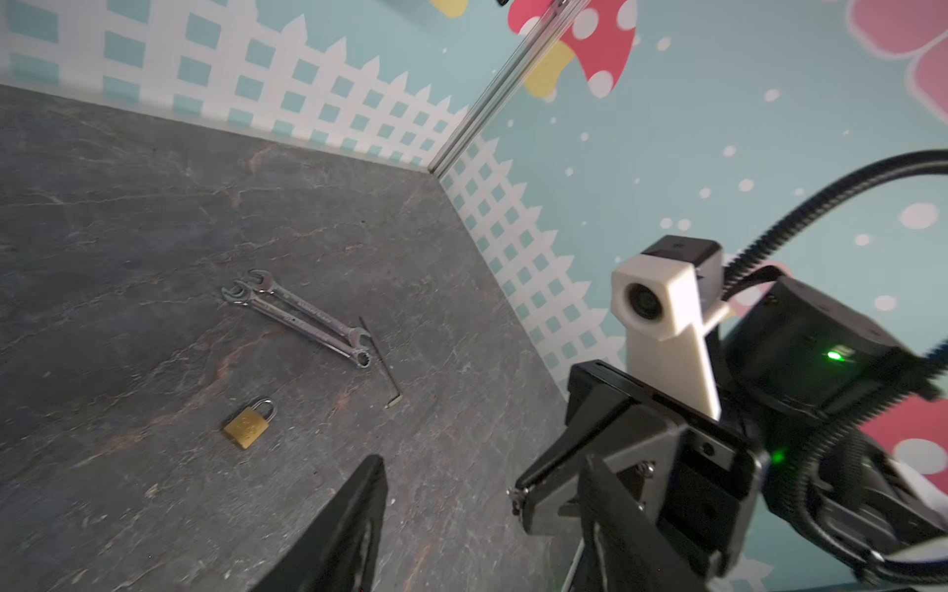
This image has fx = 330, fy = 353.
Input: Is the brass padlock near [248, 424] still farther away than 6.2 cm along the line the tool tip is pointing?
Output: Yes
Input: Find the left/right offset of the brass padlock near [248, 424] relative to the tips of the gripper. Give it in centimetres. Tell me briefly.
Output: About 19.9 cm left.
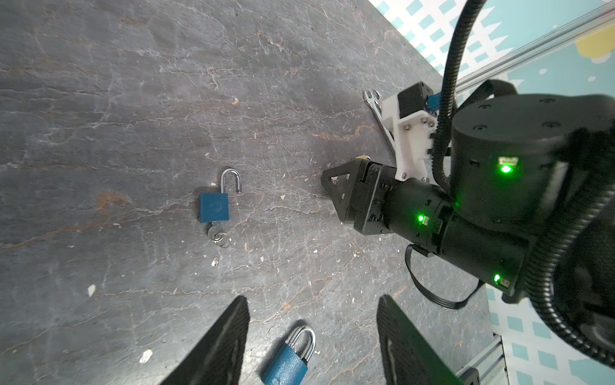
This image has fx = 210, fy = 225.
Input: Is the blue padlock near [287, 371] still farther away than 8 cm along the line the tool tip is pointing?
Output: No
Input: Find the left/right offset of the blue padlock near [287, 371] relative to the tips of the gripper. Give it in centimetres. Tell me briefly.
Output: About 2.2 cm left.
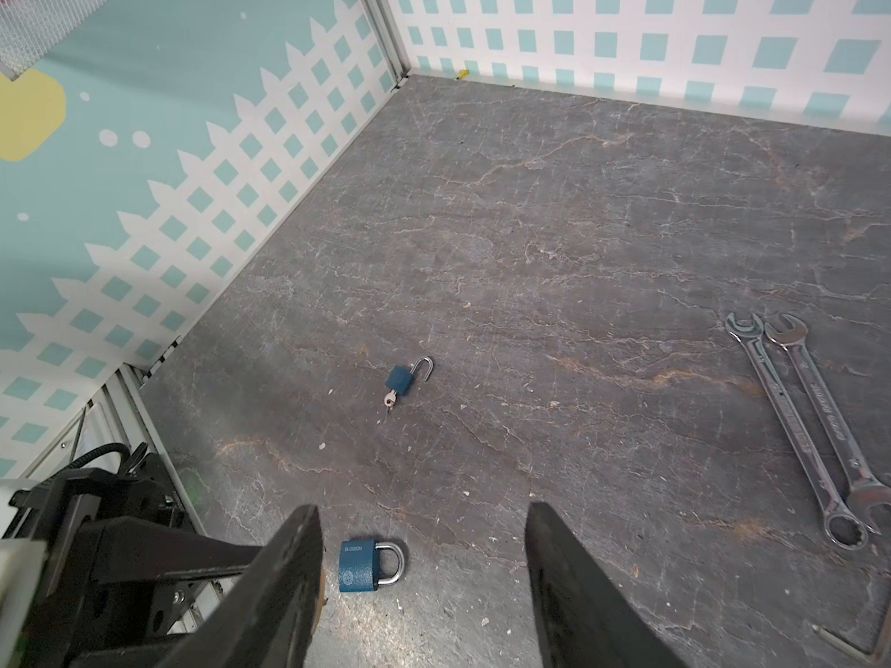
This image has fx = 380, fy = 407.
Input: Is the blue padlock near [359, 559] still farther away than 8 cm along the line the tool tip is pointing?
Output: Yes
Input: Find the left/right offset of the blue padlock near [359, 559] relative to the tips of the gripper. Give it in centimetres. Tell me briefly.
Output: About 5.5 cm left.
